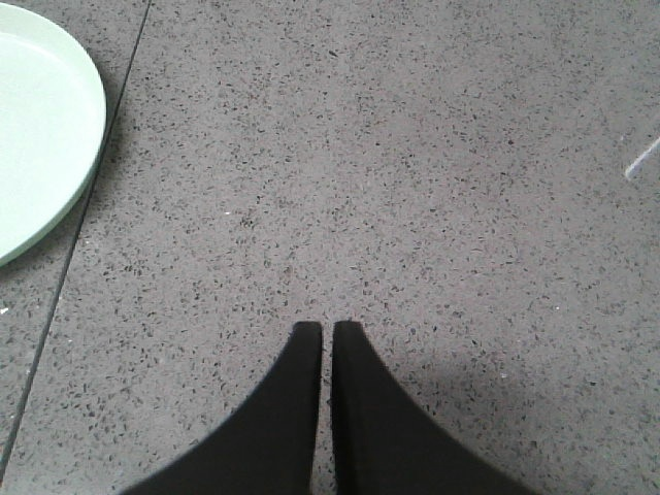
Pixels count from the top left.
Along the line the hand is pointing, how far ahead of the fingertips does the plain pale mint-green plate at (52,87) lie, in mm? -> 209
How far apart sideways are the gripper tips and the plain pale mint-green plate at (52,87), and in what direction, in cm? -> 15.9 to the left
